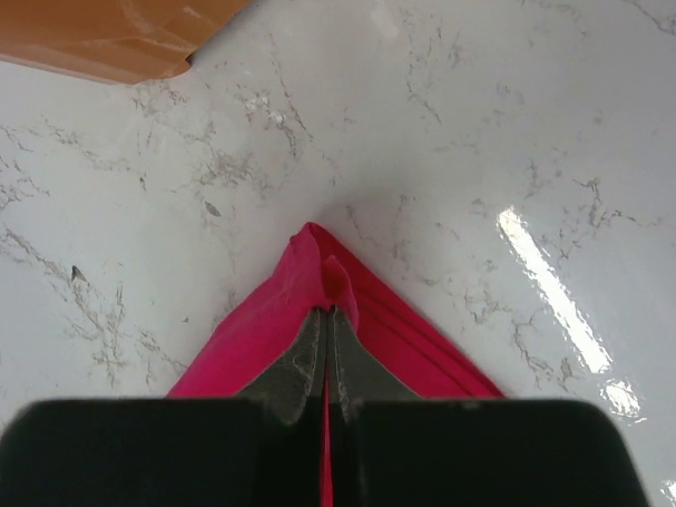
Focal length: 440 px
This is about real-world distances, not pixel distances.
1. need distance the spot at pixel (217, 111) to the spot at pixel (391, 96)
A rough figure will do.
11 cm
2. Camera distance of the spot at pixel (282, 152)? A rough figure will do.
26 cm
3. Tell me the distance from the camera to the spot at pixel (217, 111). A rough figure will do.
27 cm
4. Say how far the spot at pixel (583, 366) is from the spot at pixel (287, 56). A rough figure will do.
24 cm
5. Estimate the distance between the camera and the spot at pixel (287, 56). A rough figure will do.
25 cm
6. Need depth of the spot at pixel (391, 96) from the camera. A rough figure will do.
24 cm
